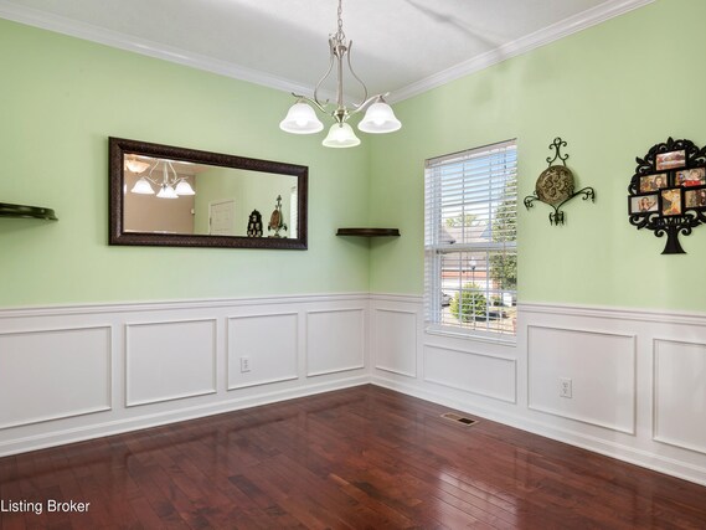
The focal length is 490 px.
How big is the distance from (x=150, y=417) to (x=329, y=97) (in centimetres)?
306

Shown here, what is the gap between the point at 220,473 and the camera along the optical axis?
8.97ft

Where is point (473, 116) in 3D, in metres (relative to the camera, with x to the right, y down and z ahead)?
(0.94, -1.17, 3.84)

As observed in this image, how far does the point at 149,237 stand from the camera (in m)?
3.46

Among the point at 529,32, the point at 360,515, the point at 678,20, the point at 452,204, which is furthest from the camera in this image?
the point at 452,204

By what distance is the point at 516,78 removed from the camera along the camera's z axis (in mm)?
3545

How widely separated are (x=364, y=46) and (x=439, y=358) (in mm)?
2513

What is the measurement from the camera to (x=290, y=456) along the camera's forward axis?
117 inches

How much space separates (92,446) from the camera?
123 inches

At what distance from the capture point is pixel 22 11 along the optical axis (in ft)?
9.80

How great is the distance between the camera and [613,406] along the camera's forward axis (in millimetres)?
3019

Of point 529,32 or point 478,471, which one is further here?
point 529,32

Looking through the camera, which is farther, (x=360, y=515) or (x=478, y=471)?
(x=478, y=471)

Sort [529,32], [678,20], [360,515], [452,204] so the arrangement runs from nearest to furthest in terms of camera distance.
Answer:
[360,515] < [678,20] < [529,32] < [452,204]

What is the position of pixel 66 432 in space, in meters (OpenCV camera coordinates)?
(-1.86, 1.09, 3.16)

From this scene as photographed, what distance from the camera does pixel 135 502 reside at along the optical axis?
2.41 meters

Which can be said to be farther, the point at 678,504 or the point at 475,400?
the point at 475,400

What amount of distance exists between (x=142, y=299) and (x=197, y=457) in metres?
1.19

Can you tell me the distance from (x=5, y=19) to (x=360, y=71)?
2.41 m

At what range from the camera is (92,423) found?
326cm

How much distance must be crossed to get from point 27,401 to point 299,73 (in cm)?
306

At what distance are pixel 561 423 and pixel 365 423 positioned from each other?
1337 millimetres

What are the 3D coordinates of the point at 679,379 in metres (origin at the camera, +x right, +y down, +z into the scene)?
(1.82, 0.64, 2.75)
